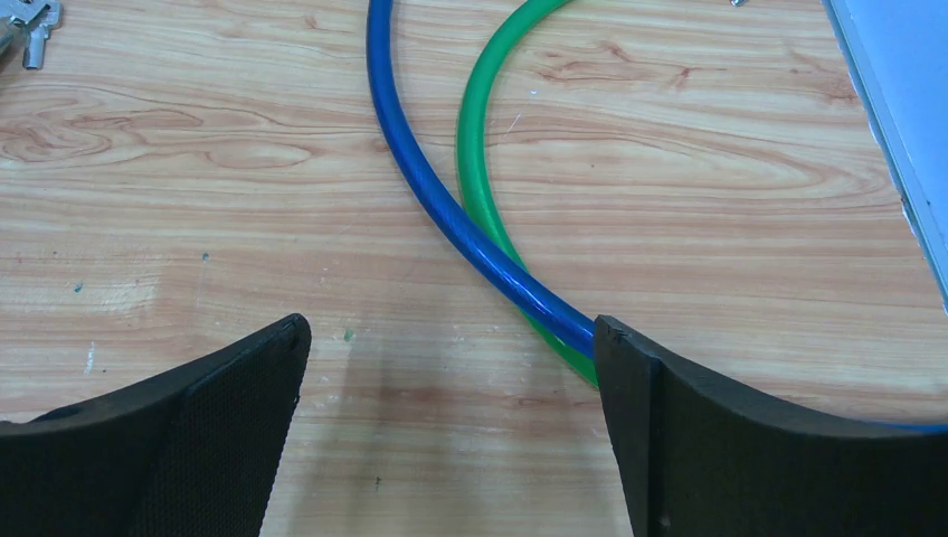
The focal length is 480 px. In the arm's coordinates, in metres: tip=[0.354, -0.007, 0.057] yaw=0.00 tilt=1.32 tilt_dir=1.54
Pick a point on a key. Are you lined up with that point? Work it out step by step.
Key: pixel (34, 29)
Where the gripper would land if lowered vertically: (441, 362)
Error right in the picture ≈ -0.195 m
Error up in the picture ≈ 0.147 m
Picture right, in the arm's axes = (cos(yaw), sin(yaw)) = (cos(0.00), sin(0.00)) = (1.000, 0.000)
Picture up, in the arm's axes = (-sin(yaw), cos(yaw)) = (0.000, 1.000)
Move = error right × picture right + error up × picture up = -0.195 × (1.000, 0.000) + 0.147 × (0.000, 1.000) = (-0.195, 0.147) m
Target = tip + move = (0.354, -0.007) + (-0.195, 0.147) = (0.159, 0.140) m
Length of the move = √((-0.195)² + 0.147²) = 0.244 m
Lined up (within 0.02 m)? 0.244 ≥ 0.02, so no
